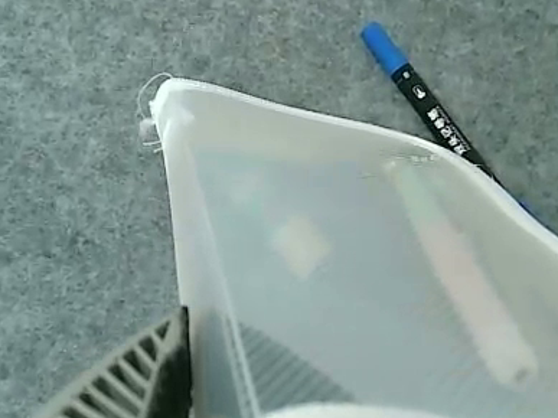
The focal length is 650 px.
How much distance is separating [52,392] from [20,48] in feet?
0.52

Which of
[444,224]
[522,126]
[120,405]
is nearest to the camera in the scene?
[120,405]

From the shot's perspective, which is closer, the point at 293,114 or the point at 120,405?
the point at 120,405

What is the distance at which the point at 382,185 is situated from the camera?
0.28 metres

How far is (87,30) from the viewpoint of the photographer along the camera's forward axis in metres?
0.31

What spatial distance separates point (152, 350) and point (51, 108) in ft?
0.67

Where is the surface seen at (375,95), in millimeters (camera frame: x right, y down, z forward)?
(45, -52, 310)

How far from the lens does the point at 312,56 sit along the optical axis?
1.028 feet

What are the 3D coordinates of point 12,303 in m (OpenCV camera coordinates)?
(-0.115, 0.041, 0.276)

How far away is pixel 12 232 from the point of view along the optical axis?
0.28 m

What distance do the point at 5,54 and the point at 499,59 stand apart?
232 millimetres

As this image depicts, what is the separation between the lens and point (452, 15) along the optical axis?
1.060 feet

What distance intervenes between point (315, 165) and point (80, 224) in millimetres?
107

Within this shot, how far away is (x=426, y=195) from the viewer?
0.28 metres

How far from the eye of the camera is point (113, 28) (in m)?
0.31

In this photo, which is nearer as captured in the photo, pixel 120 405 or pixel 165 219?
pixel 120 405

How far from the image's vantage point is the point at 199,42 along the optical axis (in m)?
0.31

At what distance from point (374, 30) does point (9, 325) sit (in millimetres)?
211

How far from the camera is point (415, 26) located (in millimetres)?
320

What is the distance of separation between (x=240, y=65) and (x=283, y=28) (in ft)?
0.09

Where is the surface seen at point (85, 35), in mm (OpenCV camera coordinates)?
(-91, -81, 311)

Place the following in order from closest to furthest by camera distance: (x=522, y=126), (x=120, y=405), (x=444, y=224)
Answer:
(x=120, y=405), (x=444, y=224), (x=522, y=126)

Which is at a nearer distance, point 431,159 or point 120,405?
point 120,405
